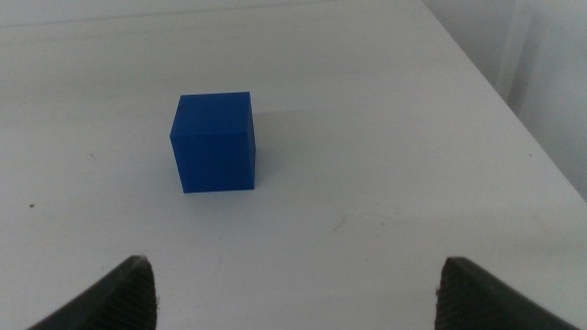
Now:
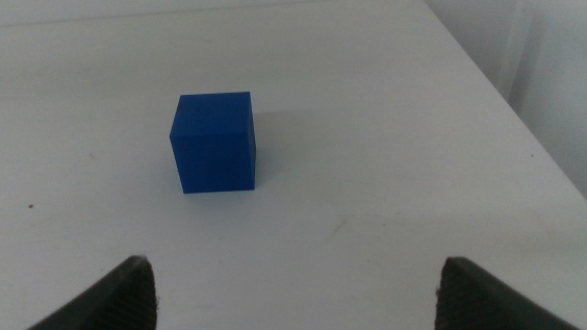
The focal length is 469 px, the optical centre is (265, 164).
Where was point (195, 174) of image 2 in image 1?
[195, 173]
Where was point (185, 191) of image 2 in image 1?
[185, 190]
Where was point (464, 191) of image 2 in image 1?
[463, 190]
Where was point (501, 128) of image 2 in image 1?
[500, 128]
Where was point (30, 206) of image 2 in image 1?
[31, 206]
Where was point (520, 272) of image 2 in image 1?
[519, 271]
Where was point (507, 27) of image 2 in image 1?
[506, 28]
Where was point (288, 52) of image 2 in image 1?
[288, 52]
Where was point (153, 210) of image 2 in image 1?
[153, 210]
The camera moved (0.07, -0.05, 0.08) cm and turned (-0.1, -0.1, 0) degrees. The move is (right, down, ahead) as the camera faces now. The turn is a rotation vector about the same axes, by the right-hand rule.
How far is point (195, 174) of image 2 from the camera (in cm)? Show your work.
Match in image 1: (195, 173)
Lens distortion: small
Without the rotation = (195, 173) rotated by (0.1, 0.1, 0) degrees = (196, 172)
Disparity in y = 172 - 174 = -2 px, too small to triangulate
Depth ≈ 32.1 cm
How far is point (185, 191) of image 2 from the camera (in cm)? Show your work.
Match in image 1: (185, 190)
Lens distortion: small
Without the rotation = (185, 190) rotated by (0.1, 0.1, 0) degrees = (186, 189)
Disparity in y = 189 - 191 = -2 px, too small to triangulate
Depth ≈ 33.2 cm
